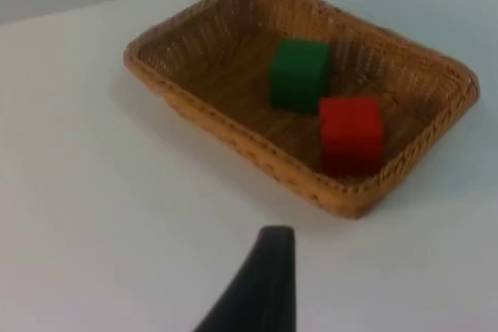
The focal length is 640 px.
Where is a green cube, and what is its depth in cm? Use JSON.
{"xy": [301, 63], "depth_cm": 58.3}
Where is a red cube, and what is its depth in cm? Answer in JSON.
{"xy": [352, 127], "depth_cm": 52.0}
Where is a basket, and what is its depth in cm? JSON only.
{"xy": [204, 60], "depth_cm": 66.1}
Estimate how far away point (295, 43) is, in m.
0.606
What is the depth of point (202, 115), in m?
0.534
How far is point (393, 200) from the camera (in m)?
0.543
